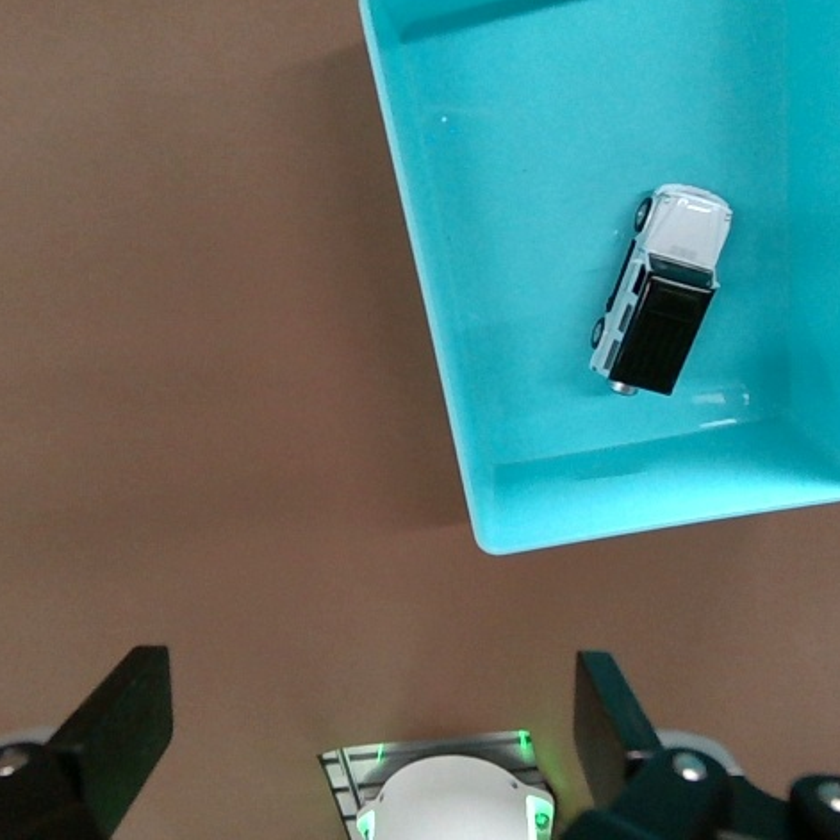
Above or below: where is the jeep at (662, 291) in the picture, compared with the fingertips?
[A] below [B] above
B
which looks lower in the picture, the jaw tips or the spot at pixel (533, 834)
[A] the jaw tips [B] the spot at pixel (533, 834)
B
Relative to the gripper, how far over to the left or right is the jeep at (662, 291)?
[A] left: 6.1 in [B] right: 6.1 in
B
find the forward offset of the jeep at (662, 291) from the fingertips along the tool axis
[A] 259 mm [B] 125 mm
A
